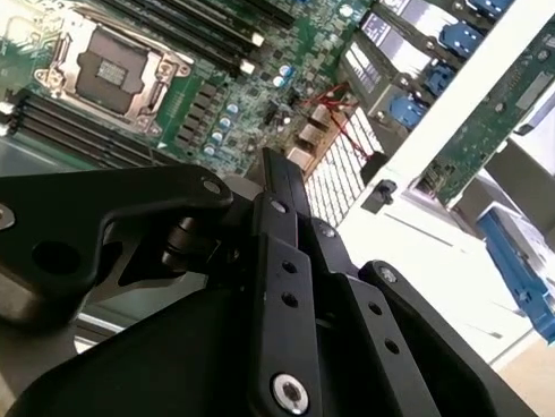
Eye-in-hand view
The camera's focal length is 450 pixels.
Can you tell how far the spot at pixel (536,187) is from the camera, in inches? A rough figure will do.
Roughly 13 inches.
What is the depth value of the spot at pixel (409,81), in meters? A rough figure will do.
Roughly 0.23 meters.
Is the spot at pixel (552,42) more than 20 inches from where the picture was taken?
No.
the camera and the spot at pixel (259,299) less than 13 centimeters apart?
Yes.
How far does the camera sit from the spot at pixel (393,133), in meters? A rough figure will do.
Roughly 0.23 meters.
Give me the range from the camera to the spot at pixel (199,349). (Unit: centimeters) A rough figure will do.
Roughly 7 centimeters.
